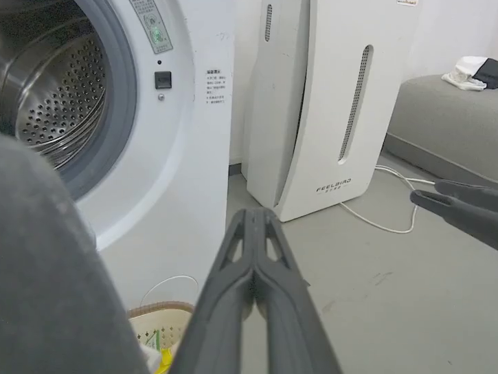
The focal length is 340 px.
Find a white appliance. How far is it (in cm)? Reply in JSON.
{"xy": [338, 1], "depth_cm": 68.0}
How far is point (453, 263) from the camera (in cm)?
92.5
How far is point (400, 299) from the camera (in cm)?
79.9
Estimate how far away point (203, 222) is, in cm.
57.8
